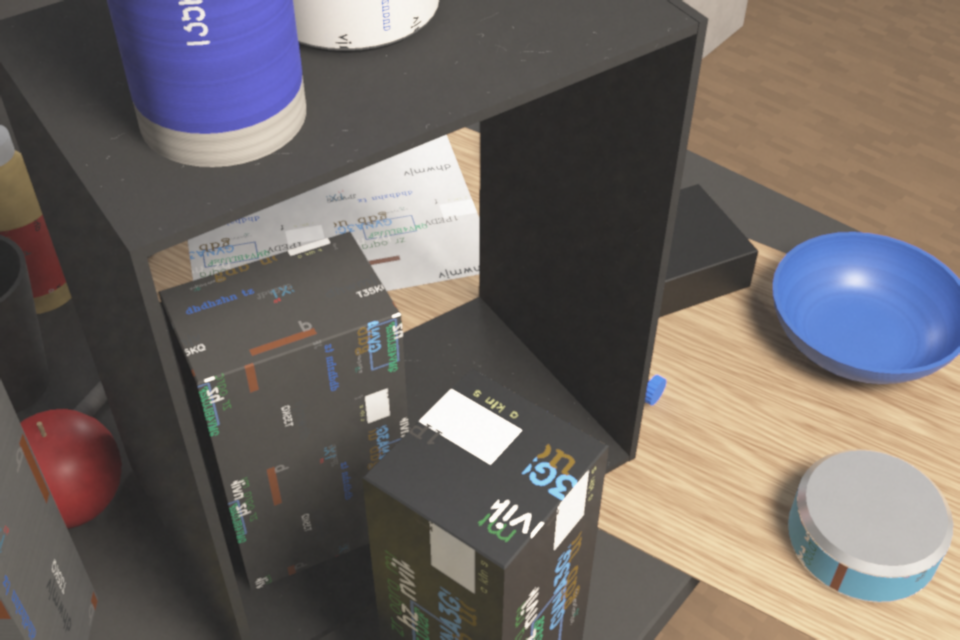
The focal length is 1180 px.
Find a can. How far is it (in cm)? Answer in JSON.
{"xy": [870, 525], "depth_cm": 64.9}
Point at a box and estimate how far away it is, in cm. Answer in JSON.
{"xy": [291, 397], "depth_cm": 55.9}
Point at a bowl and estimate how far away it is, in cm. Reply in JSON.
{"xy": [869, 307], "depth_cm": 80.7}
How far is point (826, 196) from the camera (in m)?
2.16
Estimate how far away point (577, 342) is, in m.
0.71
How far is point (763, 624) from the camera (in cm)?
156.3
